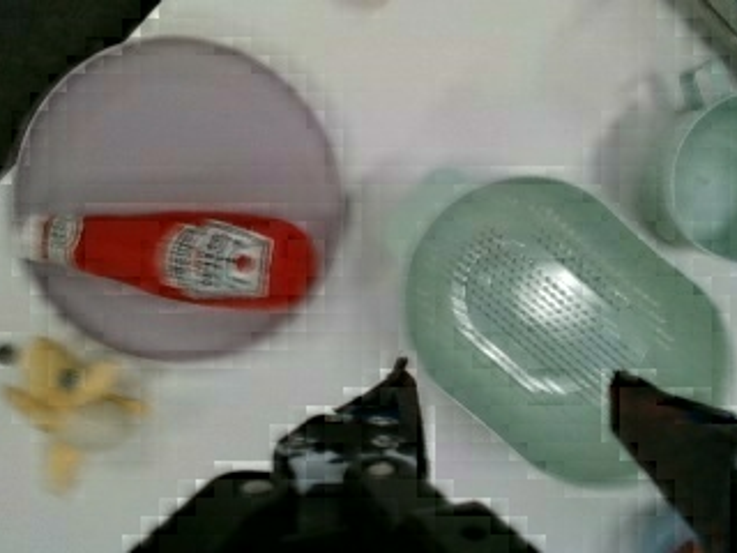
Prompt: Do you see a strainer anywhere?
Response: yes

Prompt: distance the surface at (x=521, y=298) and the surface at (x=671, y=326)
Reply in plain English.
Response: Taking depth into account, the surface at (x=521, y=298) and the surface at (x=671, y=326) are 11.0cm apart.

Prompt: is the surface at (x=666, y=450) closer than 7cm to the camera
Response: no

